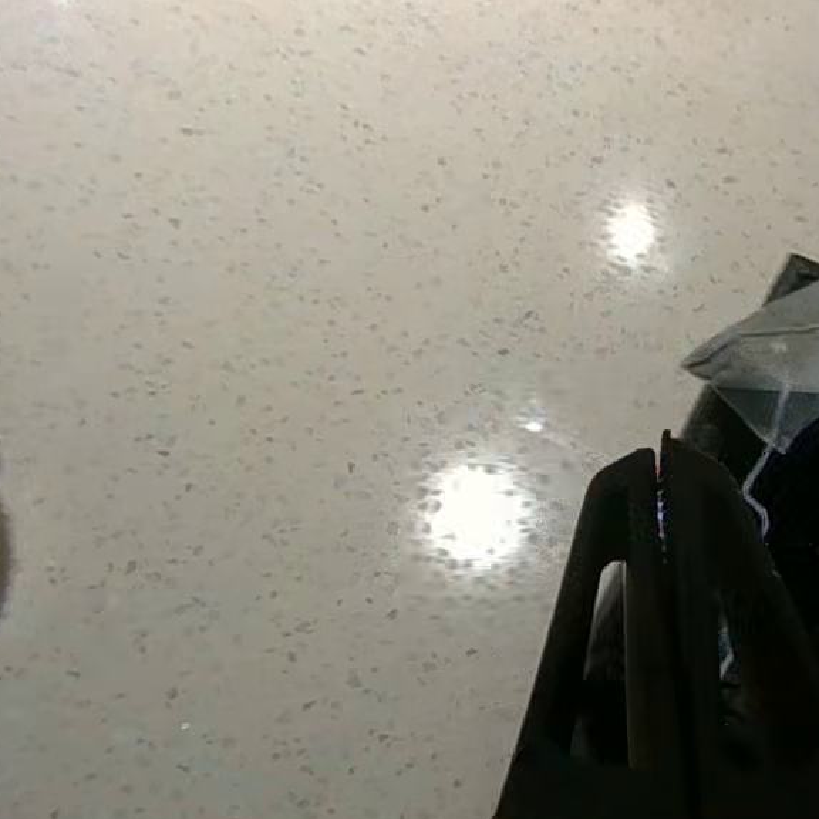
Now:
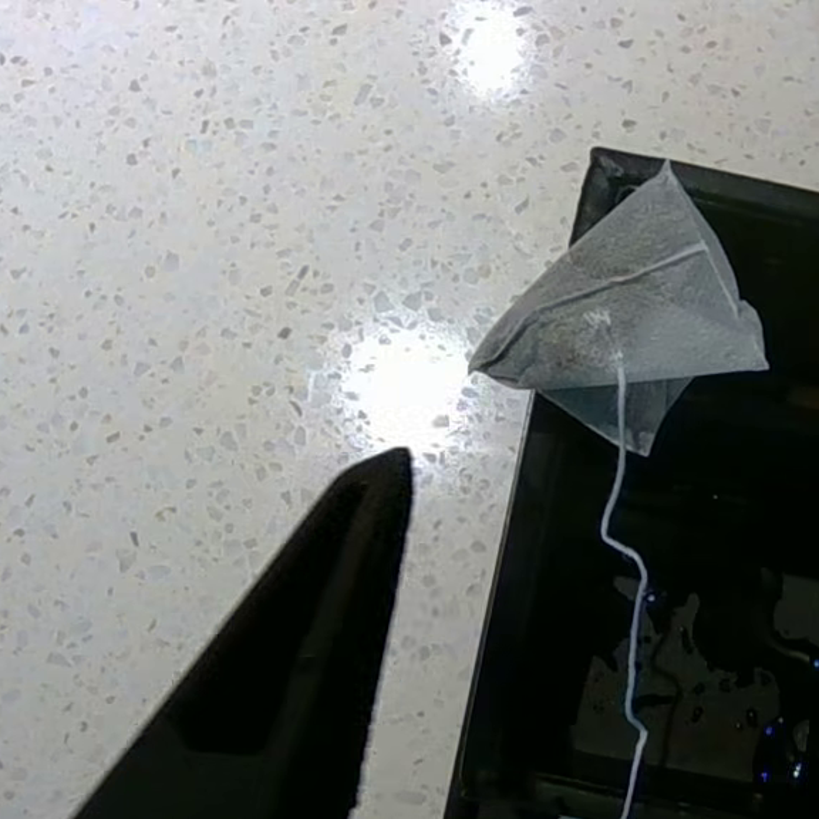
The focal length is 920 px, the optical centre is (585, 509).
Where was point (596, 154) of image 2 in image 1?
[792, 258]
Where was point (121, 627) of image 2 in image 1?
[325, 528]
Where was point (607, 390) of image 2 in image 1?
[772, 395]
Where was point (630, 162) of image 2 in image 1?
[814, 267]
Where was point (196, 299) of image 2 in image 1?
[447, 313]
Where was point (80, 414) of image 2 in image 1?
[339, 370]
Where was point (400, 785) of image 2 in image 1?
[503, 701]
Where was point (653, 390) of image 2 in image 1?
[801, 403]
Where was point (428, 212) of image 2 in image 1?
[630, 297]
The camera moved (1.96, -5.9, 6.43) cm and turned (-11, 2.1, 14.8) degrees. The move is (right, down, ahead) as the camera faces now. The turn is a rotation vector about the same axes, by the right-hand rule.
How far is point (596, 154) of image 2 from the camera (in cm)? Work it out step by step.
Match in image 1: (792, 258)
Lens distortion: small
Corrected for the turn = (792, 258) rotated by (11, -2.1, -14.8) degrees = (672, 14)
Shift in y = 14 - 154 = -140 px
Pixels from centre = 14 - 509 = -495 px
Depth = (focal length × move down - pixels from centre × move ahead) / shift = (920 × (-5.9) - (-495) × 6.43) / (-140) = (-5428 - (-3182.85)) / (-140) = -2245.15 / (-140) = 16.0 cm
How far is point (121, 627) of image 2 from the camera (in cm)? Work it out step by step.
Match in image 1: (325, 528)
Lens distortion: small
Corrected for the turn = (325, 528) rotated by (11, -2.1, -14.8) degrees = (277, 423)
Shift in y = 423 - 627 = -204 px
Pixels from centre = 423 - 509 = -86 px
Depth = (focal length × move down - pixels from centre × move ahead) / shift = (920 × (-5.9) - (-86) × 6.43) / (-204) = (-5428 - (-552.98)) / (-204) = -4875.02 / (-204) = 23.9 cm
